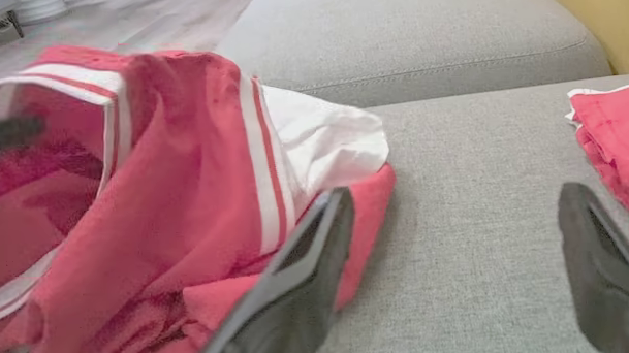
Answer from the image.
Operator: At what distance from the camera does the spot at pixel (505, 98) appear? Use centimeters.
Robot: 41.0 centimeters
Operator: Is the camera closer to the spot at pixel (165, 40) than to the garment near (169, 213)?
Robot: No
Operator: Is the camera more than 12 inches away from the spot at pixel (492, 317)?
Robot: No
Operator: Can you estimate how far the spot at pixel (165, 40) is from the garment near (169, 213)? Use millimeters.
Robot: 2285 millimeters
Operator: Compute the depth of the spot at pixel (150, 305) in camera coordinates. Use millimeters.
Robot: 246 millimeters
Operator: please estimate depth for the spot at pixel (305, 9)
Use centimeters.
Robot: 82.6 centimeters
